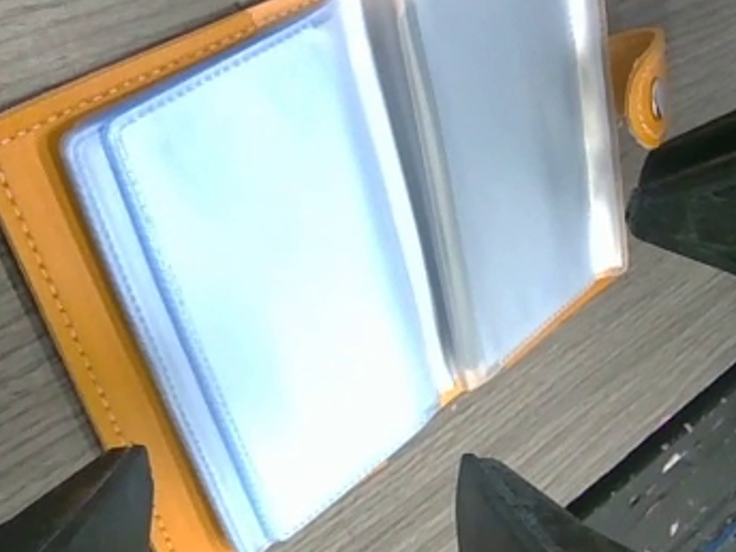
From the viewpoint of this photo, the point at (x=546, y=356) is 10.3 inches away.
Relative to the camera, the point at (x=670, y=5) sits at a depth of 10.6 inches.
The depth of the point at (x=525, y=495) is 4.7 inches.
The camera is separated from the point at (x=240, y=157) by 6.6 inches.
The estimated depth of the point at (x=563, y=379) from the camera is 10.6 inches.
